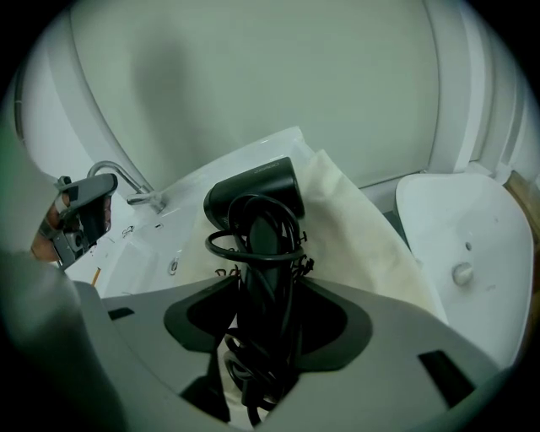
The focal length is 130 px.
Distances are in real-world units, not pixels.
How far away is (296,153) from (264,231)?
9.63 inches

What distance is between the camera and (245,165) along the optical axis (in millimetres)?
330

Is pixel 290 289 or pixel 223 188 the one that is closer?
pixel 290 289

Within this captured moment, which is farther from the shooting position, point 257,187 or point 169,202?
point 169,202

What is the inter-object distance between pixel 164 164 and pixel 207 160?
0.225 m

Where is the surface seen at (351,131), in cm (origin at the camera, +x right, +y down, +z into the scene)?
(31.2, -32.1, 38.7)

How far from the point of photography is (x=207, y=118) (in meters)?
0.356

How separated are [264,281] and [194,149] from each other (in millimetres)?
548

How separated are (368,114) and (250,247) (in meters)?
0.604

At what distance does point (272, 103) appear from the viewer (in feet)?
1.104

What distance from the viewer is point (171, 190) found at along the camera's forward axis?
37.7 cm

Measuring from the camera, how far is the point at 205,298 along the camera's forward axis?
0.067 metres

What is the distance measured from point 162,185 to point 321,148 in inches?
30.07

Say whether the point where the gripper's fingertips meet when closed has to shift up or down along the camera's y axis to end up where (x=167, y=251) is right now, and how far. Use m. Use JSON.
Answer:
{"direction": "down", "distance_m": 0.065}

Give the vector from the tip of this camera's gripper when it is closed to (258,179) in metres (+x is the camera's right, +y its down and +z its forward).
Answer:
(-0.005, -0.090, 0.022)

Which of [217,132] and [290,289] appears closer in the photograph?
[290,289]

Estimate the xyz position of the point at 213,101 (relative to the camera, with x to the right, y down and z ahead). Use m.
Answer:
(-0.188, -0.376, 0.318)

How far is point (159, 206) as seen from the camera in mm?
353

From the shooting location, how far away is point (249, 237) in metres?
0.112

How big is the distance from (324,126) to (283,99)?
172mm

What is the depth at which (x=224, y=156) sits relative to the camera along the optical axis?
332 millimetres

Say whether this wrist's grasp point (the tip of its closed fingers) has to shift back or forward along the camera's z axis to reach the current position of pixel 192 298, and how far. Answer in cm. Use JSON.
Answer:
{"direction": "back", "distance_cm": 4.3}

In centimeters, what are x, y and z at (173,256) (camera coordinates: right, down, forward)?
(-30.7, 13.4, 33.8)

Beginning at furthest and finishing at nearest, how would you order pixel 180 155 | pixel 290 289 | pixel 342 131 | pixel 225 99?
1. pixel 180 155
2. pixel 342 131
3. pixel 225 99
4. pixel 290 289

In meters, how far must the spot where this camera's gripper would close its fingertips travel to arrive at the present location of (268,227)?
0.043

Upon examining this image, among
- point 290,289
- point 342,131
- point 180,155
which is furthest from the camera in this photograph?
point 180,155

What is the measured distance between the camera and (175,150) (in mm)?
425
